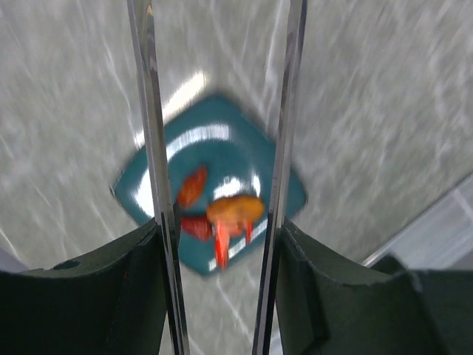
[request] How far must the fingertips go to be at the dark teal plate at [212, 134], in centimetres? Digits only.
[reply] 18.6
